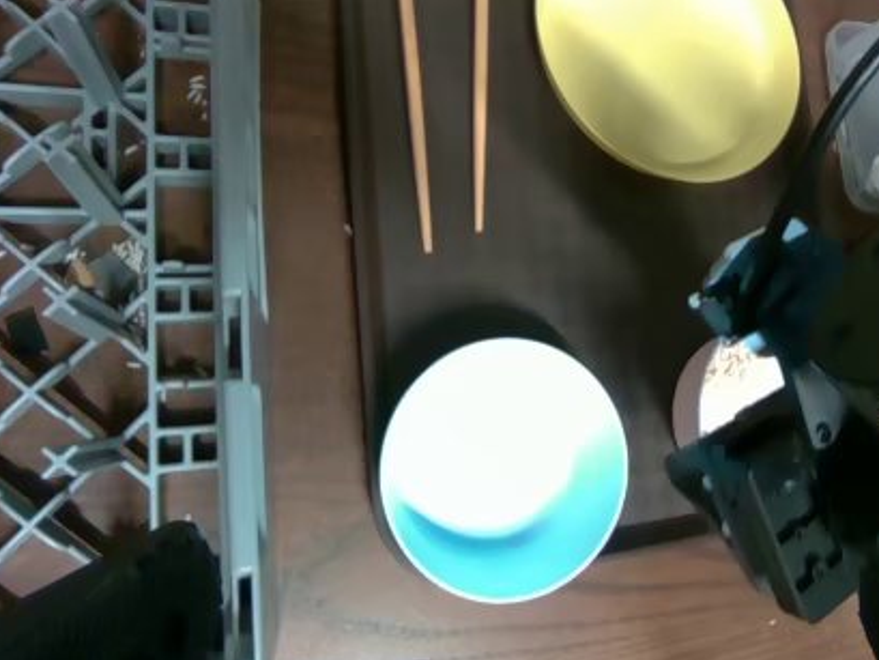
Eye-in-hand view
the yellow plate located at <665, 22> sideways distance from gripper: Right: 8.0 cm
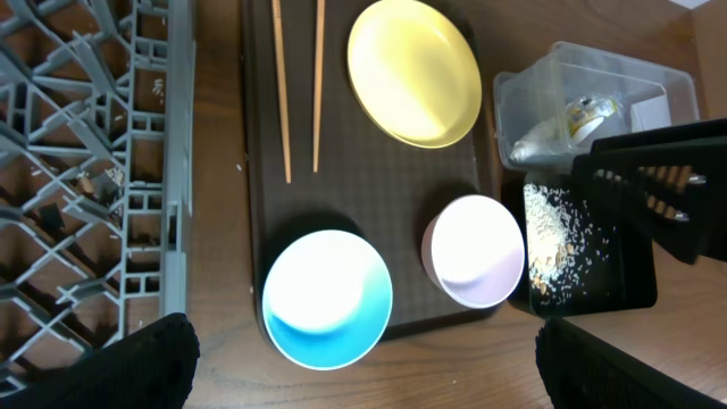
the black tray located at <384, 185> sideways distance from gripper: Right: 2.0 cm
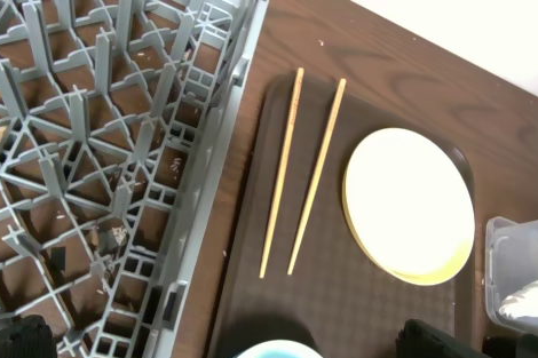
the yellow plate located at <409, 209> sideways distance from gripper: Right: 21.9 cm
